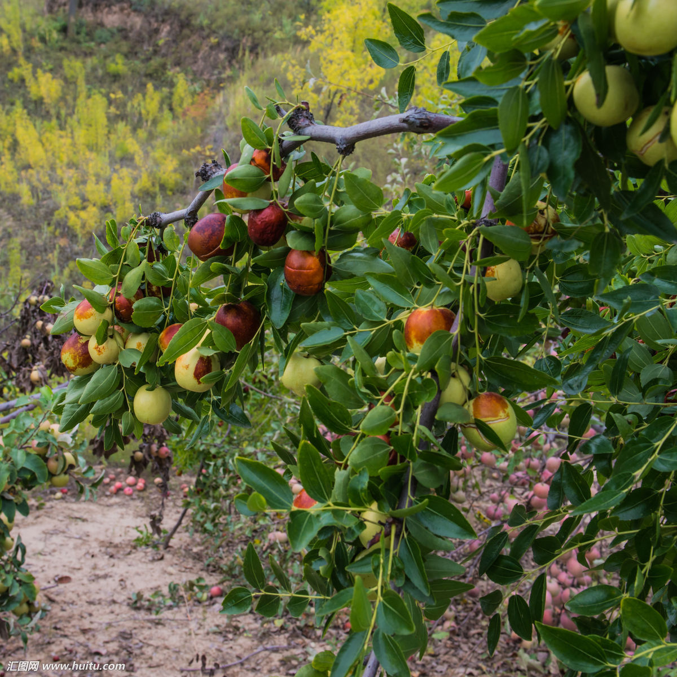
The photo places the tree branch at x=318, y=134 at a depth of 60.9 centimeters.
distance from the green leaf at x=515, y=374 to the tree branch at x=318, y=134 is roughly 23.9 centimeters
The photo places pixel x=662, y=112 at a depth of 42.0 centimeters.
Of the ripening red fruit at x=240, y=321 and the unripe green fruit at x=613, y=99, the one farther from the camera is the ripening red fruit.
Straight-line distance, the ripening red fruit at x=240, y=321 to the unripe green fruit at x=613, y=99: 31.5 centimeters.
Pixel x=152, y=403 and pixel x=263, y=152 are 22.7 centimeters apart.
